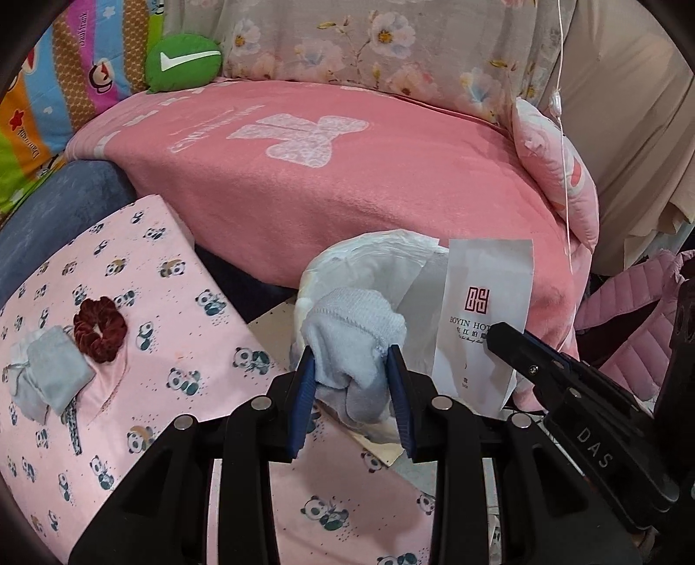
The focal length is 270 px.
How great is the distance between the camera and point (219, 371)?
0.676 feet

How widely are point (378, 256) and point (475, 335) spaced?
0.673ft

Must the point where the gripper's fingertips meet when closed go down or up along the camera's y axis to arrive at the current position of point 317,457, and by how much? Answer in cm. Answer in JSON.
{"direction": "down", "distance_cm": 10.1}

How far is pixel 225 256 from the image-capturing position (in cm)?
48.5

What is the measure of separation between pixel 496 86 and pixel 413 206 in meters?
0.694

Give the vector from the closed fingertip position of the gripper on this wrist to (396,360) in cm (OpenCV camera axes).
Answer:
(1.7, -0.5, -2.8)

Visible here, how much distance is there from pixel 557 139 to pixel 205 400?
2.521 feet

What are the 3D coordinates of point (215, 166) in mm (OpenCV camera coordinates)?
(-219, -188, 354)

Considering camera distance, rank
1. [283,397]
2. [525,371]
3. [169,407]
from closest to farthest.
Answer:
1. [283,397]
2. [525,371]
3. [169,407]

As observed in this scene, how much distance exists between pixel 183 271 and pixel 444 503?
317 mm

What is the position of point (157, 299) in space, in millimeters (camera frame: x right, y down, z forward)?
(-215, 16, 234)

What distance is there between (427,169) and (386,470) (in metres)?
0.437

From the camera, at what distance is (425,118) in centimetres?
61.5

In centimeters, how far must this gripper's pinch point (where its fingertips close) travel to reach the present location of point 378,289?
27.0

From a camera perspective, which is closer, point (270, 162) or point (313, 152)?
point (270, 162)

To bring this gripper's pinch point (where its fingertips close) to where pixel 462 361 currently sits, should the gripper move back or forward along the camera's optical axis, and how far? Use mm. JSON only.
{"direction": "forward", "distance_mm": 35}

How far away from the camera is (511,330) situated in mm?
132

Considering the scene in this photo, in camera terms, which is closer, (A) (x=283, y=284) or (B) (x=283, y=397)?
(B) (x=283, y=397)

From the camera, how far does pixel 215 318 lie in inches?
9.34

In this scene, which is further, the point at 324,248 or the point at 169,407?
the point at 324,248

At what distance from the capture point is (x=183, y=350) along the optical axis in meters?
0.209

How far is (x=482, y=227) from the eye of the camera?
1.145 ft

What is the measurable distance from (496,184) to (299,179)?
0.372 metres

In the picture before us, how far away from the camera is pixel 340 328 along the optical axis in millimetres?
108

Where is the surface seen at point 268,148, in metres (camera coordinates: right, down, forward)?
(-0.136, -0.218, 0.372)

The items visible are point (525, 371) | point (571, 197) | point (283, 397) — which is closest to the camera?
point (283, 397)

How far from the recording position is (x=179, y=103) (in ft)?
1.746
